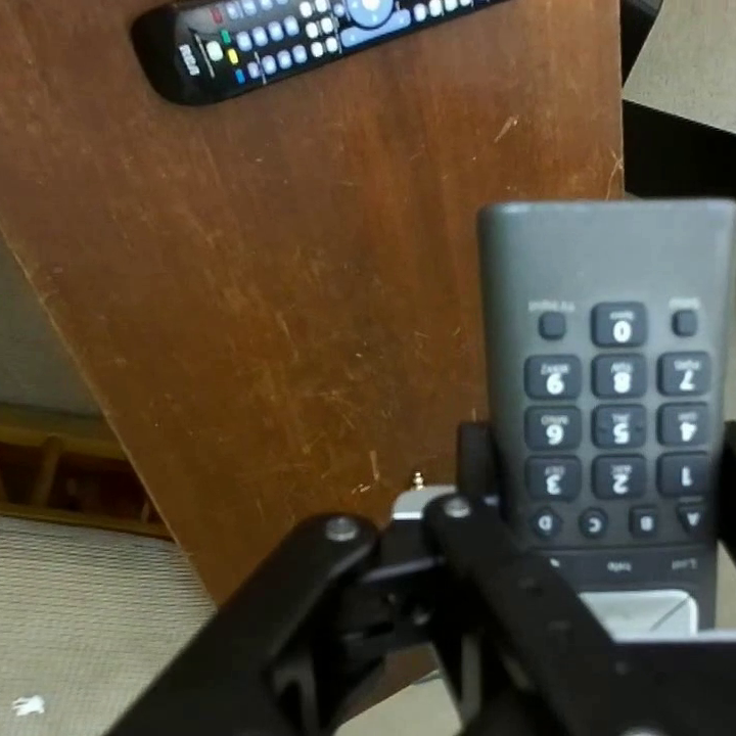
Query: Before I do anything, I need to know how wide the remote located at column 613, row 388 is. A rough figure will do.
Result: 5 cm.
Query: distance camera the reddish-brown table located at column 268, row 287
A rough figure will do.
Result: 46 cm.
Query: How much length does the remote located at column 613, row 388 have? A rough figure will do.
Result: 8 cm.
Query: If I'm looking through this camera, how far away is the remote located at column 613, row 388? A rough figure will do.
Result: 14 cm.
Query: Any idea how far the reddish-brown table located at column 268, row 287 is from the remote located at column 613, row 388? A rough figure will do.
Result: 35 cm.
